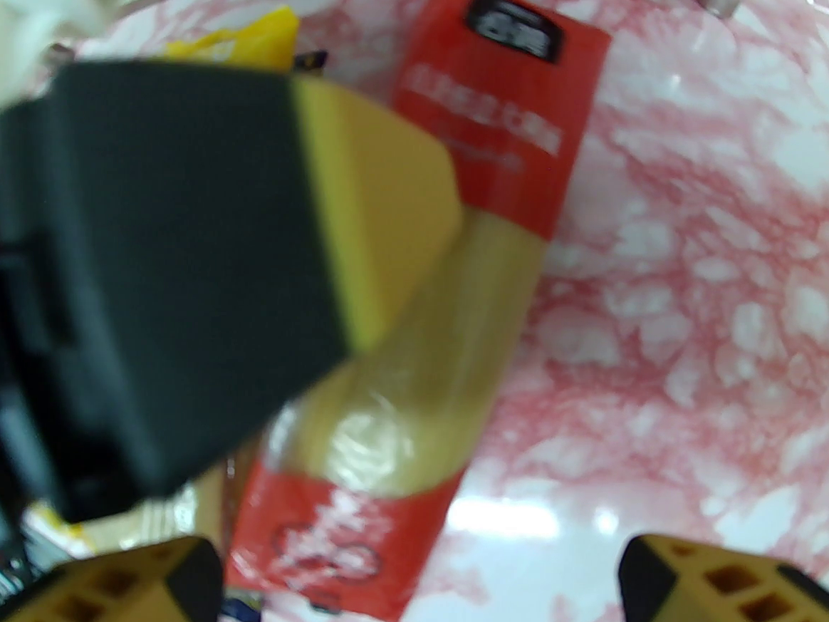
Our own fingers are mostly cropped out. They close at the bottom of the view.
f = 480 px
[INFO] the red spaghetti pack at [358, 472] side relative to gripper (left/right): left
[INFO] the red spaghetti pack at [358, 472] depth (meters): 0.17
